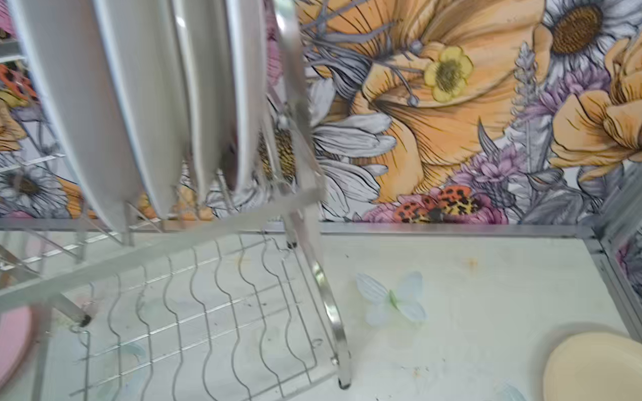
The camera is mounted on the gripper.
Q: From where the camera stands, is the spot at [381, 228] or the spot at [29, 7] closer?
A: The spot at [29, 7]
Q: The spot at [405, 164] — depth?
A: 52.2 centimetres
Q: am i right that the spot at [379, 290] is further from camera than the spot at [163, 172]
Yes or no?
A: Yes
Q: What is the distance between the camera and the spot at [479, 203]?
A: 56.4 centimetres
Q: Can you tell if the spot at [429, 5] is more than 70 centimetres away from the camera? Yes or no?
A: No
